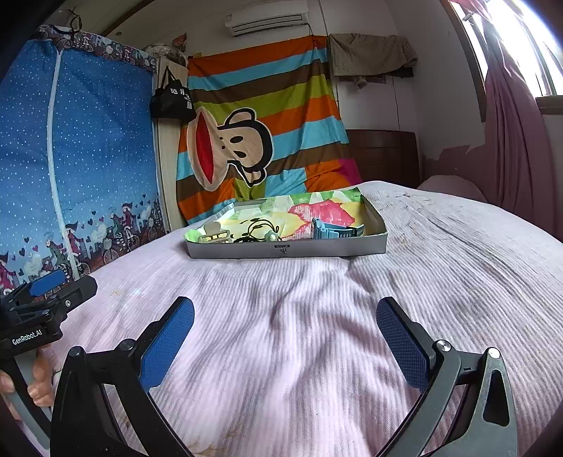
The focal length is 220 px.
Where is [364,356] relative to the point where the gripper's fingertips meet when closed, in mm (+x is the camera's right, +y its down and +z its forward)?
(68, 65, 25)

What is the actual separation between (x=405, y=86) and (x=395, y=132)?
514mm

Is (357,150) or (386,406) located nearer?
(386,406)

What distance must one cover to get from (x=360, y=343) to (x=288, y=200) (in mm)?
433

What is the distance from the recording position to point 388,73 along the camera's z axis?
1.324m

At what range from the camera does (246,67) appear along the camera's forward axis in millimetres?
1424

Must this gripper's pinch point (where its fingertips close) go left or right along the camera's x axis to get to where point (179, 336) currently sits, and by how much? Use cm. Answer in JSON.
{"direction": "left", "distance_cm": 5.2}

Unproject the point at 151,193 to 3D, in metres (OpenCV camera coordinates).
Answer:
(-0.789, -0.265, 1.115)

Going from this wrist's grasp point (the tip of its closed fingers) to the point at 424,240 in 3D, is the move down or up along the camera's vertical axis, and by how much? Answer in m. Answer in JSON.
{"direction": "up", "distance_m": 0.030}

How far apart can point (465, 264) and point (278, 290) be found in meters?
0.242

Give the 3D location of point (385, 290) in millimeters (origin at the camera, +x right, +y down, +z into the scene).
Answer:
(113, 59, 215)

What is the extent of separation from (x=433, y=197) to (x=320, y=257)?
14.46 inches

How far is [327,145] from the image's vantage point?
4.864ft

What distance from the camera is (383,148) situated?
1.535 meters

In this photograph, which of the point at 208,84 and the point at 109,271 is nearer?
the point at 109,271

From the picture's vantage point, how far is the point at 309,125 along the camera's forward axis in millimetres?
1469

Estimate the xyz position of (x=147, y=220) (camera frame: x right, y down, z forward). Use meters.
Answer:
(-0.779, -0.097, 1.072)

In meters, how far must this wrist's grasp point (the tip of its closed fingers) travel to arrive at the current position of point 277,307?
0.116

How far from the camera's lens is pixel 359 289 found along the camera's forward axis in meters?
0.238

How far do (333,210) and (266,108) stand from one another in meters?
1.448

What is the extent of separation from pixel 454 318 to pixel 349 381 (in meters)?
0.116

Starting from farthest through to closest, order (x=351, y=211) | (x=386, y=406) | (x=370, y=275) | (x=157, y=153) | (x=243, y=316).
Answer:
1. (x=157, y=153)
2. (x=351, y=211)
3. (x=370, y=275)
4. (x=243, y=316)
5. (x=386, y=406)

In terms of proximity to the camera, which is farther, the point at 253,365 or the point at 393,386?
the point at 253,365

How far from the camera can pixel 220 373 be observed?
152mm

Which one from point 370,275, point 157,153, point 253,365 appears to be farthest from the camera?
point 157,153

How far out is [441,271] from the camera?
20.8 centimetres

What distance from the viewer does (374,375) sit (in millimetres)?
135
